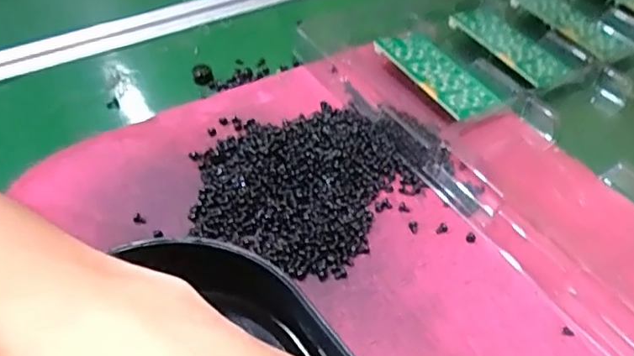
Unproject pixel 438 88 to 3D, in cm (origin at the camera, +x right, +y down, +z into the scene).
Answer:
(7.8, -5.8, 37.5)

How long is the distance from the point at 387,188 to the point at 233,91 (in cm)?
13.4

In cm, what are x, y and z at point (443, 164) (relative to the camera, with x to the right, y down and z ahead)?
(7.4, -0.8, 34.3)

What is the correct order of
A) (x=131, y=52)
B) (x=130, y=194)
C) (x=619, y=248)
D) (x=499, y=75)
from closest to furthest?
1. (x=619, y=248)
2. (x=130, y=194)
3. (x=499, y=75)
4. (x=131, y=52)

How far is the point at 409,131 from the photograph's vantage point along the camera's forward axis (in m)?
0.36

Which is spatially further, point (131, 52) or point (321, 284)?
point (131, 52)

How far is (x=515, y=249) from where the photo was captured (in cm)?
30.5

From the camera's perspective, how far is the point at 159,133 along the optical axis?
373 millimetres

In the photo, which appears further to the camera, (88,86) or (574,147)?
(88,86)

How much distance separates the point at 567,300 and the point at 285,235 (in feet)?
0.47

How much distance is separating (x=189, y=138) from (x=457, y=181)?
16.7 cm

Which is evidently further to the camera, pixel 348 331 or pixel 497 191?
pixel 497 191

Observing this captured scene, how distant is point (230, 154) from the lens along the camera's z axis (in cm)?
34.7

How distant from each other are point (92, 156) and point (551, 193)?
0.28m

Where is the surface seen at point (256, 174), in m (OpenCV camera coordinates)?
(-0.034, -0.002, 0.332)

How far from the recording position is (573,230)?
318 millimetres

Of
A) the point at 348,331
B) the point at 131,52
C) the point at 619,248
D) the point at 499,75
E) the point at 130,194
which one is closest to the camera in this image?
the point at 348,331

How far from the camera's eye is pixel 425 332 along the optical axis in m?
0.27

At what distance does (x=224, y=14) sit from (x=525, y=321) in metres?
0.35

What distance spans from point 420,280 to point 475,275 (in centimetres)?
2.8

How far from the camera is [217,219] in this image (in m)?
0.32

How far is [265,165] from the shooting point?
0.34 m

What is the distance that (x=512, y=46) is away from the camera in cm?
41.5
